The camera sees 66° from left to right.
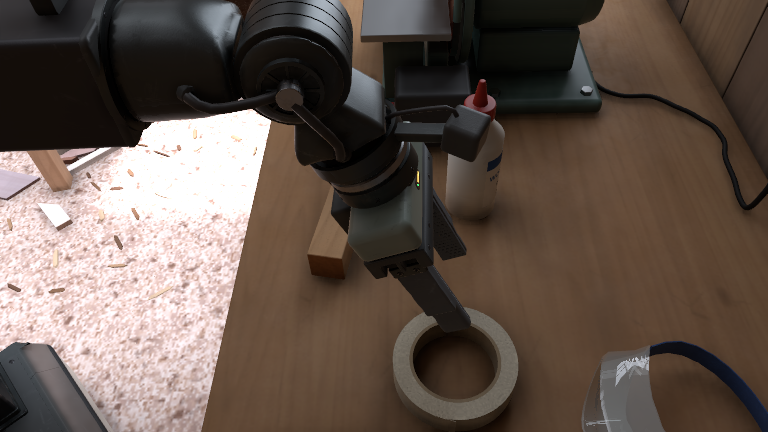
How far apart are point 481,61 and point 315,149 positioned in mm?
490

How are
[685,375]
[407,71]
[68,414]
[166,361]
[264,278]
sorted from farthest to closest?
[166,361] → [68,414] → [407,71] → [264,278] → [685,375]

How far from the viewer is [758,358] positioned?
55.3 centimetres

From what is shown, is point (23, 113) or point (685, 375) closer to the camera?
point (23, 113)

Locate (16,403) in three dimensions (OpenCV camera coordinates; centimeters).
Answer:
(-73.8, 37.6, 119.7)

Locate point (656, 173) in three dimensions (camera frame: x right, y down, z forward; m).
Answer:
(0.326, -0.051, 0.714)

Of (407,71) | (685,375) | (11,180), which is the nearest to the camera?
(685,375)

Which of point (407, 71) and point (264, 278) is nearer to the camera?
point (264, 278)

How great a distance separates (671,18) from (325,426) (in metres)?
0.815

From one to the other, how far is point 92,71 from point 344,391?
0.349 metres

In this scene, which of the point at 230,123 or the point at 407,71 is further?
the point at 230,123

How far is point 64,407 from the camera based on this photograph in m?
1.229

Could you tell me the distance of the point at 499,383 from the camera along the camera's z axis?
51.9 cm

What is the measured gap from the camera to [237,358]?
1.876 feet

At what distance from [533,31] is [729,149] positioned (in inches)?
11.15

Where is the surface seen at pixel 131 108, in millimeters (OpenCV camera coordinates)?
(-146, -62, 344)

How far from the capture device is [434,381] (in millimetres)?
549

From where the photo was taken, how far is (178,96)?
1.096 feet

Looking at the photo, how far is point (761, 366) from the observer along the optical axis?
547mm

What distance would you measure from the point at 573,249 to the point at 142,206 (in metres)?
1.632

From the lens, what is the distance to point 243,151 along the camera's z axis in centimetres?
209.7

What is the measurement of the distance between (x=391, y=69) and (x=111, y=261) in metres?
1.367

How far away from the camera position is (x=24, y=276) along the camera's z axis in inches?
69.63
